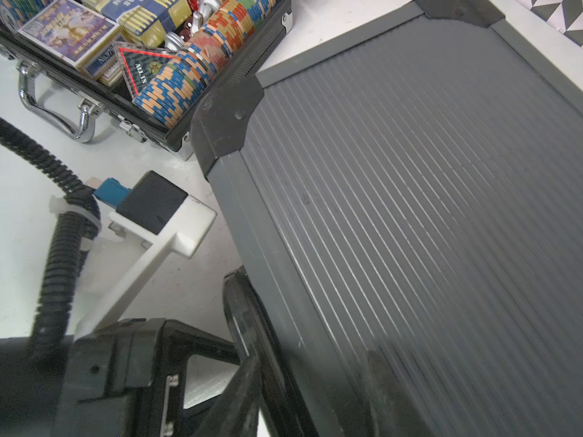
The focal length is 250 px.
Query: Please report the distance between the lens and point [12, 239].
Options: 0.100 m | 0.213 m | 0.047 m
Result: 0.213 m
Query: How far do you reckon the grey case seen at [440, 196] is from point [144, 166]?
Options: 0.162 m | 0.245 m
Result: 0.245 m
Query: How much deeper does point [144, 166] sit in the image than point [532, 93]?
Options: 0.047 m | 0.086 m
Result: 0.086 m
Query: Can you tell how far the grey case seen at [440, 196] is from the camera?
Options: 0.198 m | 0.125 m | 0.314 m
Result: 0.125 m
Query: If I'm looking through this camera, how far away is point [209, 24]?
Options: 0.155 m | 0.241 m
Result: 0.241 m
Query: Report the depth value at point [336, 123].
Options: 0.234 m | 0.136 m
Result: 0.136 m
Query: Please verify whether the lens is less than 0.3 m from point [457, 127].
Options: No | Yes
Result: Yes
